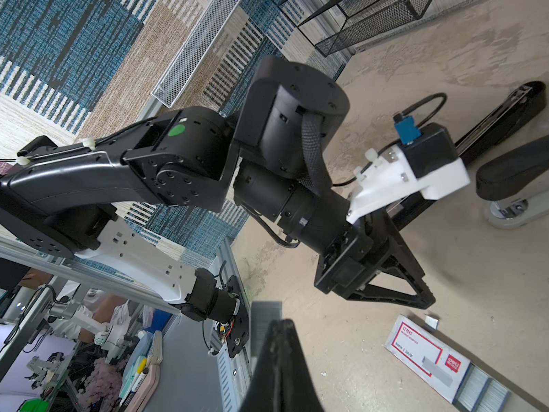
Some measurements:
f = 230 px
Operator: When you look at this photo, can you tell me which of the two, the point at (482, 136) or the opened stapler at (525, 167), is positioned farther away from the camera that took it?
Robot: the point at (482, 136)
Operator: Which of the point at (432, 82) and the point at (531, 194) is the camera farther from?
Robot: the point at (432, 82)
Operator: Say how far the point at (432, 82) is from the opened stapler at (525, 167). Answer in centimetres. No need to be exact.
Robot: 29 centimetres
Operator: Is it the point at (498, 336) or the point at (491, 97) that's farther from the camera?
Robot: the point at (491, 97)
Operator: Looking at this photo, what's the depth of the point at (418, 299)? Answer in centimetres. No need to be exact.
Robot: 21 centimetres
